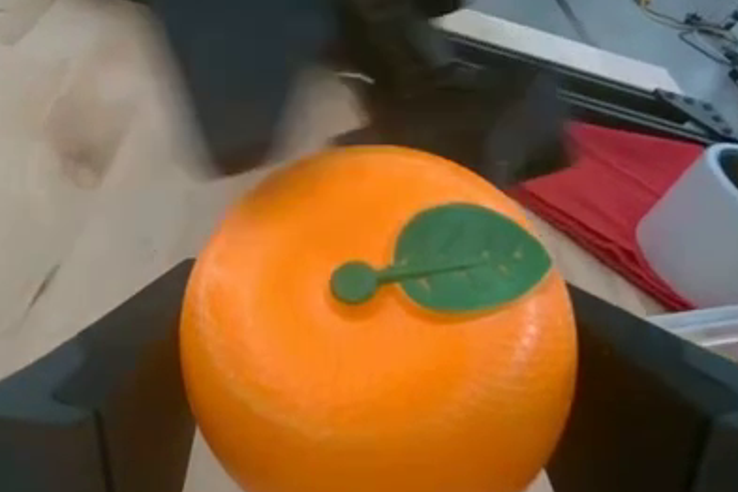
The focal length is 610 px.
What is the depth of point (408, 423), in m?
0.07
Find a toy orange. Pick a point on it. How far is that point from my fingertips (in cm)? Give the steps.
Where the fingertips would meet: at (342, 293), depth ≈ 10.9 cm
Toy orange: at (380, 344), depth ≈ 6.7 cm
Ahead = object depth − fingertip depth = 6.7 − 10.9 = -4.2 cm
Right of the fingertips ≈ 0.0 cm
Down from the fingertips ≈ -0.1 cm
Distance = √(ahead² + right² + down²) = √((-4.2)² + 0.0² + (-0.1)²) = 4.2 cm
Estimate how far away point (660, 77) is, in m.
0.62
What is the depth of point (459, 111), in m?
0.16
